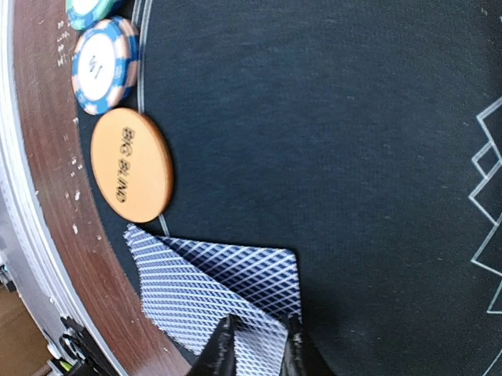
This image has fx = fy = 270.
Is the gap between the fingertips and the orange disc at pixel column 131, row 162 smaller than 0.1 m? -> Yes
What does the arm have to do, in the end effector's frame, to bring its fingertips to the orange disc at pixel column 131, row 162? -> Left: 0.051 m / up: 0.056 m / forward: 0.030 m
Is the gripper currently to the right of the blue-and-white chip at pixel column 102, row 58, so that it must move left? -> Yes
